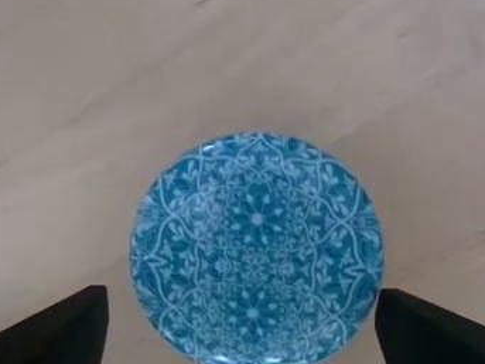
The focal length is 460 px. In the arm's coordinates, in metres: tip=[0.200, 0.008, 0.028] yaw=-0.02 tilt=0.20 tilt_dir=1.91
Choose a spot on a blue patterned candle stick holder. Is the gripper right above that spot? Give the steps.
Blue patterned candle stick holder: at (258, 253)
Going straight down, the gripper lands at: (239, 301)
Gap right in the image ≈ 0.005 m
Gap up in the image ≈ 0.012 m
Image right, in the arm's axes = (cos(yaw), sin(yaw)) = (cos(-0.02), sin(-0.02)) = (1.000, -0.020)
Image up, in the arm's axes = (-sin(yaw), cos(yaw)) = (0.020, 1.000)
Move = gap right · image right + gap up · image up = 0.005 · (1.000, -0.020) + 0.012 · (0.020, 1.000) = (0.005, 0.012) m
Goal = tip + move = (0.200, 0.008) + (0.005, 0.012) = (0.205, 0.020) m
Distance to move = √(0.005² + 0.012²) = 0.013 m
Lined up (within 0.02 m)? 0.013 < 0.02, so yes
